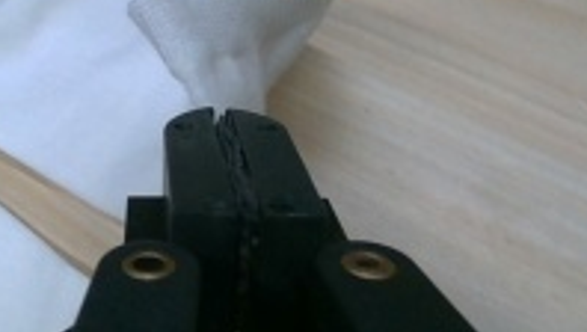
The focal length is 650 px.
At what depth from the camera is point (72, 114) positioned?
17.6 cm

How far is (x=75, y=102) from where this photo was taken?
178 mm

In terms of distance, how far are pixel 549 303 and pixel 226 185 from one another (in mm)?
98

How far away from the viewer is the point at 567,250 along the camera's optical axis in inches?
6.20

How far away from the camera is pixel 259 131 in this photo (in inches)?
3.67

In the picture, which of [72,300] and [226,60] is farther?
[72,300]

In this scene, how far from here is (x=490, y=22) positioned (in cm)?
18.5

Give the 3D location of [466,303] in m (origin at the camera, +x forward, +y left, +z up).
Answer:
(0.153, -0.036, -0.030)

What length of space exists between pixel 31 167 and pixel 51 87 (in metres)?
0.026

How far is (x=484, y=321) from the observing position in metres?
0.151

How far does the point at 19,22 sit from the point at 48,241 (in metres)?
0.072

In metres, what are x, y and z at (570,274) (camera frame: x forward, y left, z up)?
(0.155, -0.058, -0.023)

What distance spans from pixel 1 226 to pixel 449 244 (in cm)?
11.1

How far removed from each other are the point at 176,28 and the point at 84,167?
67 mm

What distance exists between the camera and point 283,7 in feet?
0.421

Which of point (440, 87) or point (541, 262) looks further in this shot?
point (440, 87)

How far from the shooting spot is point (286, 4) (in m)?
0.128

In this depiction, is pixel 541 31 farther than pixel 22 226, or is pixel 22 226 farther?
pixel 541 31

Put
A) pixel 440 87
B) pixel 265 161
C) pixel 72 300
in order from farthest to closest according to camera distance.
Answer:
pixel 440 87, pixel 72 300, pixel 265 161

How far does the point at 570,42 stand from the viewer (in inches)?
7.12

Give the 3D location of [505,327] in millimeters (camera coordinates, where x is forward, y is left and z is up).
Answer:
(150, -43, -34)

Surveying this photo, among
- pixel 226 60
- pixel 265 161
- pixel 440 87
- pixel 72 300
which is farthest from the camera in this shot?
pixel 440 87

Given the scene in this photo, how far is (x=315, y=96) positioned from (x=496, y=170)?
0.154 feet
